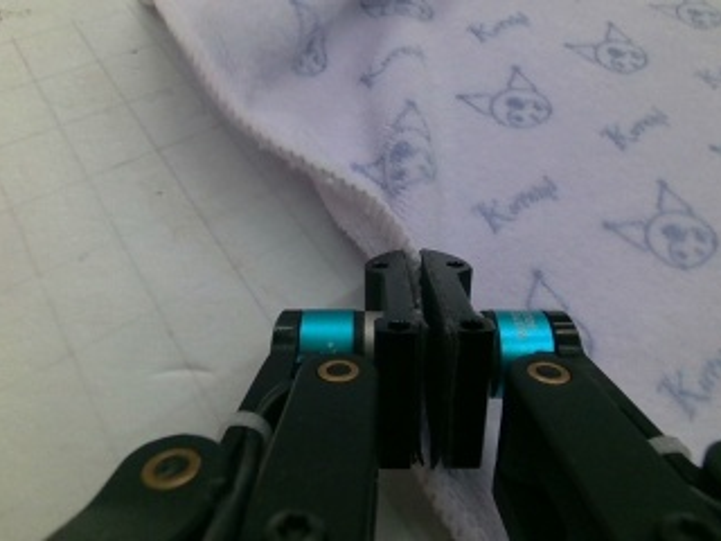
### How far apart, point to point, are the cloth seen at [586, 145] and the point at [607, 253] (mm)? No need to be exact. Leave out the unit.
42

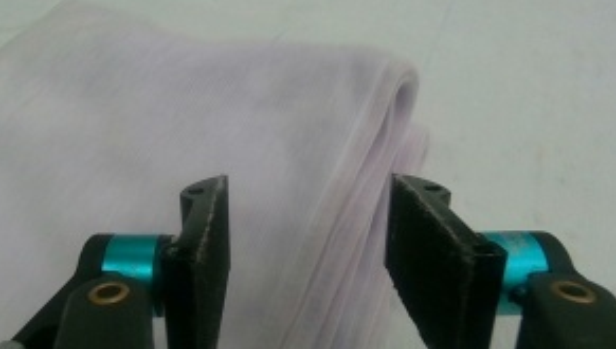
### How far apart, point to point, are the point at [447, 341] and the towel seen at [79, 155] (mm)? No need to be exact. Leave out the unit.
172

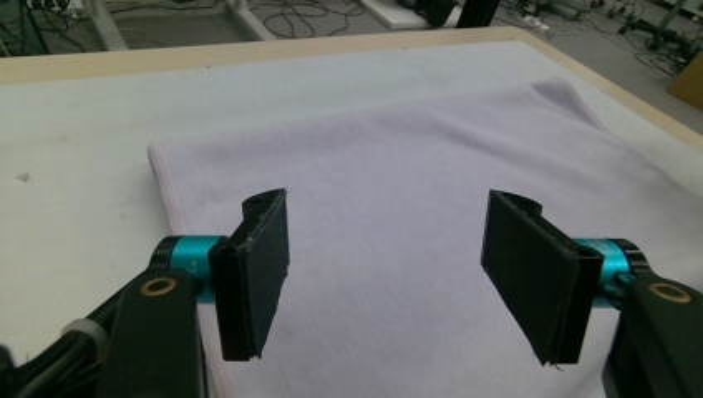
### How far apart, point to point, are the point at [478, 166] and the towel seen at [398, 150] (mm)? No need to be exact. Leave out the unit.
61

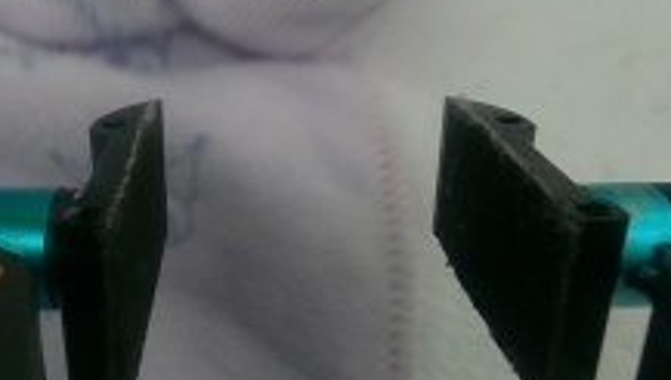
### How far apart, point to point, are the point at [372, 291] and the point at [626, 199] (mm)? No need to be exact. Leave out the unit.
57

